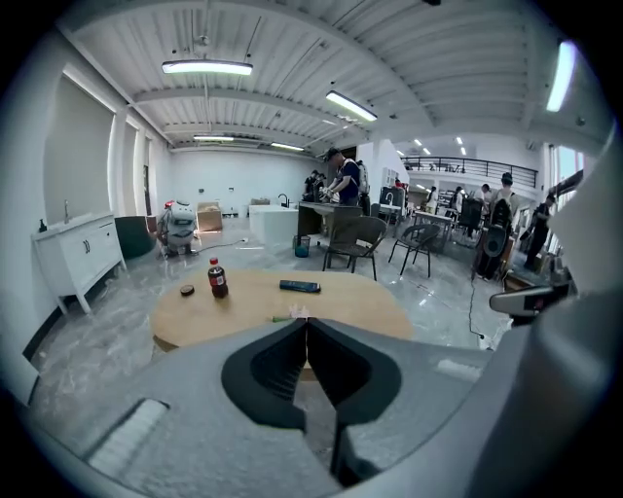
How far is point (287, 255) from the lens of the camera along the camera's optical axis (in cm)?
210.3

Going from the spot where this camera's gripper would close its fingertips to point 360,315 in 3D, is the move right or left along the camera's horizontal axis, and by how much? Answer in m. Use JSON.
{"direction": "right", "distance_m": 0.178}

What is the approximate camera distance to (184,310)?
1.345 feet

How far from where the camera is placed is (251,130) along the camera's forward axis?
3445mm

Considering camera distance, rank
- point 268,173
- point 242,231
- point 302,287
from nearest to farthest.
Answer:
point 302,287, point 242,231, point 268,173

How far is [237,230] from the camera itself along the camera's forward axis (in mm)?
3305

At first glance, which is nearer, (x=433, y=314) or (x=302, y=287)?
(x=302, y=287)

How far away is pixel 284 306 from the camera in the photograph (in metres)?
0.503

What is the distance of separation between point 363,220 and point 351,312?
3.998ft

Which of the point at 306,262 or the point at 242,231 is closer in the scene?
the point at 306,262

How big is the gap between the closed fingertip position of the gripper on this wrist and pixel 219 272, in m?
0.490

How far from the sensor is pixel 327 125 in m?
3.402

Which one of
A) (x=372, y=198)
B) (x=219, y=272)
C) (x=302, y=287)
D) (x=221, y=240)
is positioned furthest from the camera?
(x=372, y=198)

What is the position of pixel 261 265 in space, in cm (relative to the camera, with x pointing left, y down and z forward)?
(57.5, 22.8, 176.8)

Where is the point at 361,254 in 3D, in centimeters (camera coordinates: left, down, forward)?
(-46.0, 6.6, 121.9)

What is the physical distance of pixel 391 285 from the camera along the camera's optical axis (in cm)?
145.6

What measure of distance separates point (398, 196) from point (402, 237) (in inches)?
91.21

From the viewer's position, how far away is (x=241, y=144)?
399.3 centimetres

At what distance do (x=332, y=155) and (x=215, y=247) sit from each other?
7.559ft

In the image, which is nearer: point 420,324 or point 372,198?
point 420,324

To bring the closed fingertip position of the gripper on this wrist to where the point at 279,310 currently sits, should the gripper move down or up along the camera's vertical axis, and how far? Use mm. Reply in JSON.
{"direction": "down", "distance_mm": 170}

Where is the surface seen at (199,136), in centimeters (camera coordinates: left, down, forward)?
(301.0, -305.5, 294.8)

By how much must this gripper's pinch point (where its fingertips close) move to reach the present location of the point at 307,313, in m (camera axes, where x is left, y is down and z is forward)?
(0.011, 0.160, 0.334)

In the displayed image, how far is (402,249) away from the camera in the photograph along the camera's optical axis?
2606mm

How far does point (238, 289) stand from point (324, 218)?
5.265 ft

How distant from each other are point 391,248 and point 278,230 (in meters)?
2.143

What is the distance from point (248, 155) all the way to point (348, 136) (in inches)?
129.78
